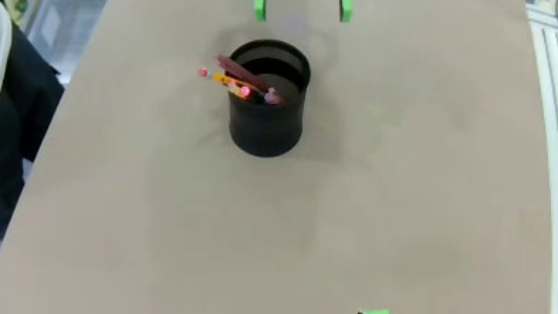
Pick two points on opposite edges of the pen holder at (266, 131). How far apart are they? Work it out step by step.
Physical size ~ 12.3 cm
Edges: (267, 157), (271, 40)
Size in pixels = sqrt((271 - 267)**2 + (157 - 40)**2) = 117 px
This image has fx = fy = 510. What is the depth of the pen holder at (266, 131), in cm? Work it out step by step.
Depth = focal length * physical size / size in pixels = 510 * 12.3 / 117 = 53.6 cm
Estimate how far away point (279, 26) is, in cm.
63.3
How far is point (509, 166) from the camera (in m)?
0.528
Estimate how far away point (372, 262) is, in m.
0.500
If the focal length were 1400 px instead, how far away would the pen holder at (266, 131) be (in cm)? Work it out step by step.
Depth = focal length * physical size / size in pixels = 1400 * 12.3 / 117 = 147.2 cm
